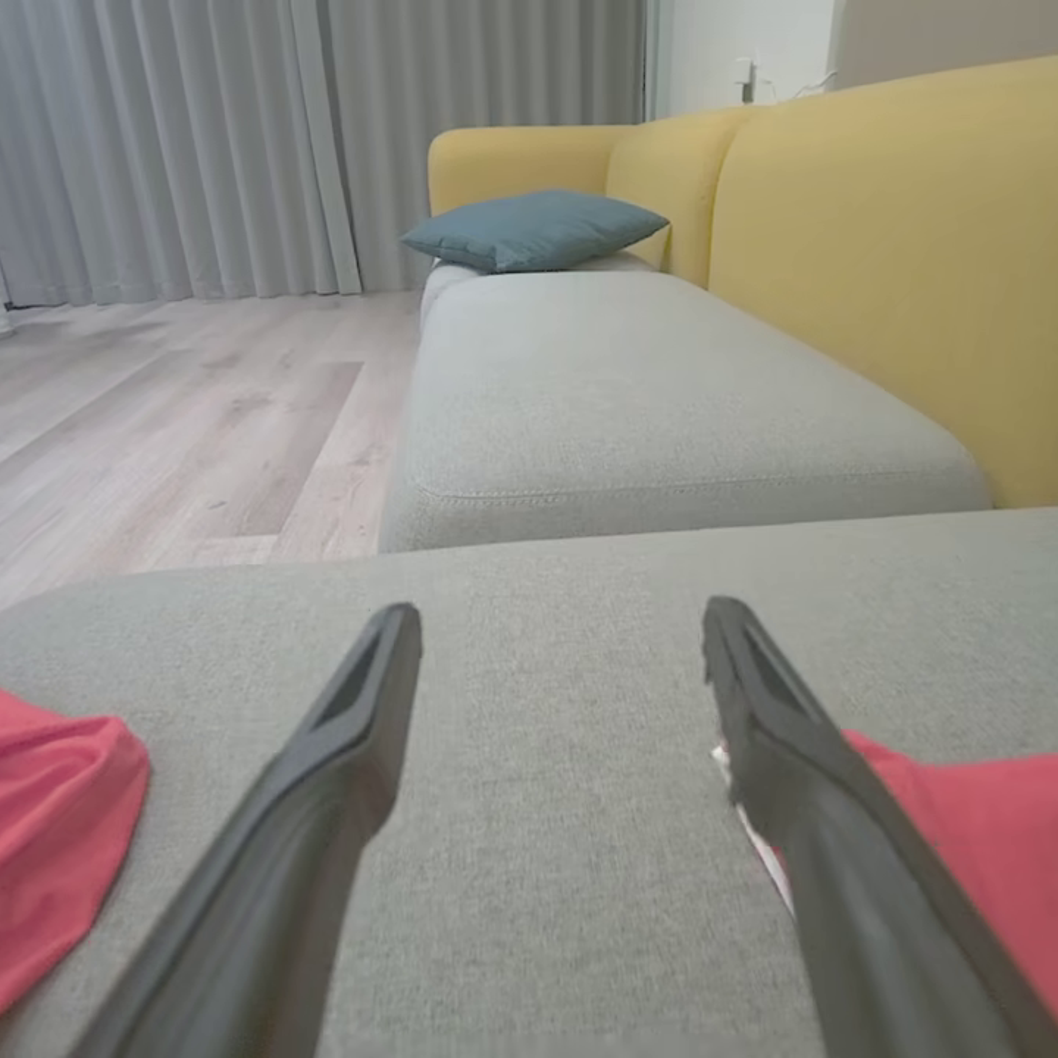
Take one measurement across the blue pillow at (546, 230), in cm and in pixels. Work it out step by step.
True span ≈ 56.6 cm
Endpoints: (421, 252), (652, 213)
Span in the image = √((652 − 421)² + (252 − 213)²) = 234 px
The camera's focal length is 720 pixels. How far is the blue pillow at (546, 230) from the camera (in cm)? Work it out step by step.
Distance from the camera = focal length × true span ÷ span in the image = 720 × 56.6 ÷ 234 = 174.2 cm
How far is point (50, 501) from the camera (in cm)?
141.1
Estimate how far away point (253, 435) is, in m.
1.739
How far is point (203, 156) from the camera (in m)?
3.195
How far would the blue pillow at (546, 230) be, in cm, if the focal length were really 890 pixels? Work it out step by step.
Distance from the camera = focal length × true span ÷ span in the image = 890 × 56.6 ÷ 234 = 215.3 cm
